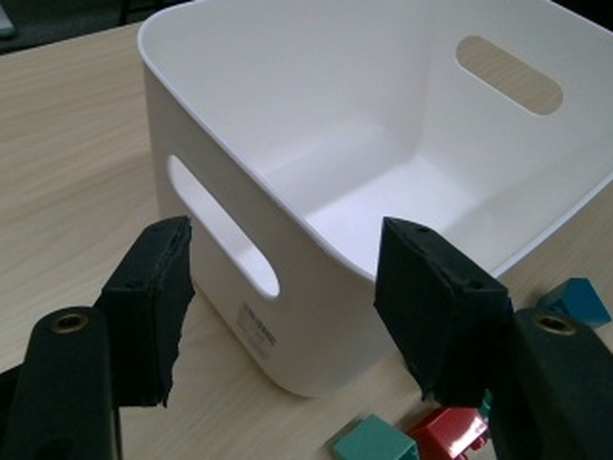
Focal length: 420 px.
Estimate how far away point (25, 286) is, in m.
0.26
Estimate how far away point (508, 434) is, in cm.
6.7
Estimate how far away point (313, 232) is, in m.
0.13
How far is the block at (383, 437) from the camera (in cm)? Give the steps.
Physical size ≈ 3.4 cm
Edges: (341, 437), (408, 437)
Apparent size = 408 − 341 = 67 px
Depth = focal length × physical size / apparent size = 420 × 3.4 / 67 = 21.3 cm
